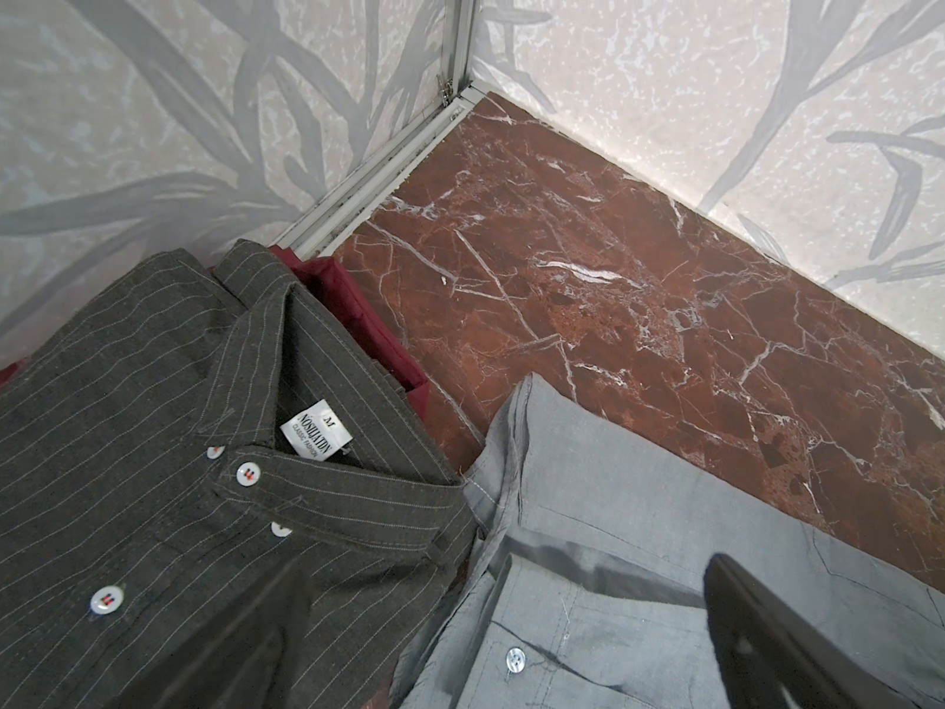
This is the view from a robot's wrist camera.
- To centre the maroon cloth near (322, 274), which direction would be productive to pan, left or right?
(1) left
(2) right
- (1) left
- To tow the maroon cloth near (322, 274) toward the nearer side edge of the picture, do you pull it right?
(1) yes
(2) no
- (2) no
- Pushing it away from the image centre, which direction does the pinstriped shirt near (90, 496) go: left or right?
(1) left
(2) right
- (1) left
